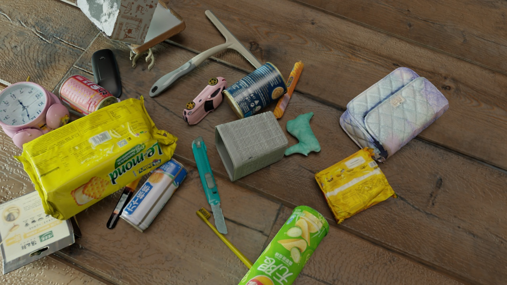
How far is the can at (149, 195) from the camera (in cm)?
65.6
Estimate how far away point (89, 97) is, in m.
0.690
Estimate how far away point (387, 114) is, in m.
0.702
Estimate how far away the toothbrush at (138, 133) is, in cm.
72.4
